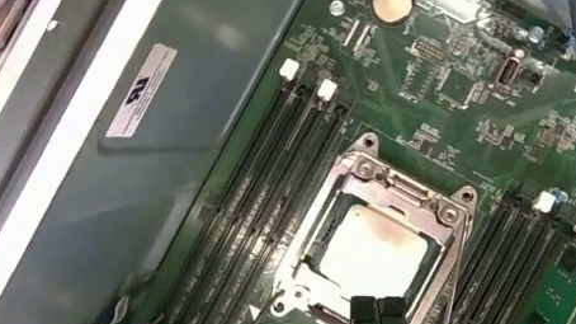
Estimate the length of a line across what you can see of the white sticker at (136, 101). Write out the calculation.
True size ≈ 3.0 cm
Opposite edges: (117, 138), (166, 46)
Size in the image = √((166 − 117)² + (138 − 46)²) = 104 px
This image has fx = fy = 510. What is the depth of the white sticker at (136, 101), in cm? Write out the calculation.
Distance = focal length × true size ÷ size in the image = 510 × 3.0 ÷ 104 = 14.7 cm
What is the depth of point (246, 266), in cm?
25.1
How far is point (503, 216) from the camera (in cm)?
24.7
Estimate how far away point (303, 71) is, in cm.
24.1
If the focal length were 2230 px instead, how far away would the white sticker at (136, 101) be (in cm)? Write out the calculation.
Distance = focal length × true size ÷ size in the image = 2230 × 3.0 ÷ 104 = 64.3 cm
